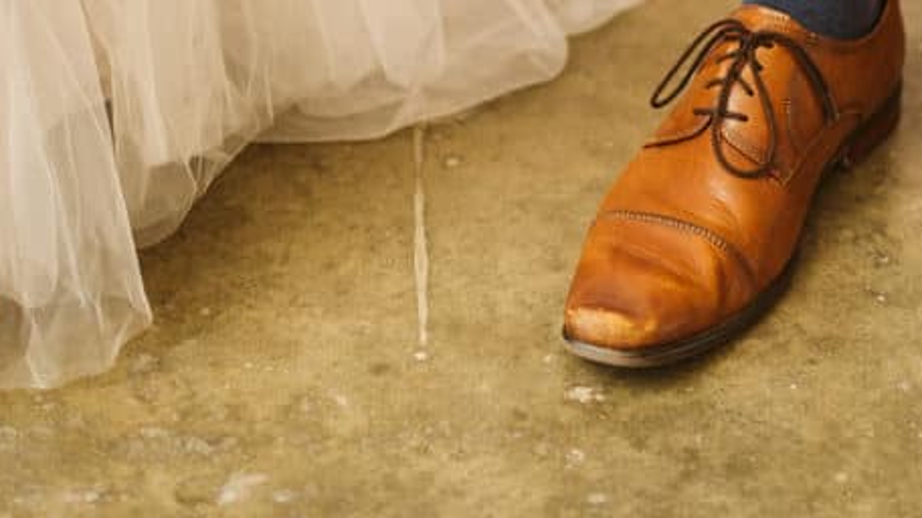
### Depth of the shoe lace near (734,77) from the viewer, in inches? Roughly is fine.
59 inches.

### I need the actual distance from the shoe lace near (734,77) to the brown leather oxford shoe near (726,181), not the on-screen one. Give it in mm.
64 millimetres.

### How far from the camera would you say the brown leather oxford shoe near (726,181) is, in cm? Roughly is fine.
146 centimetres.

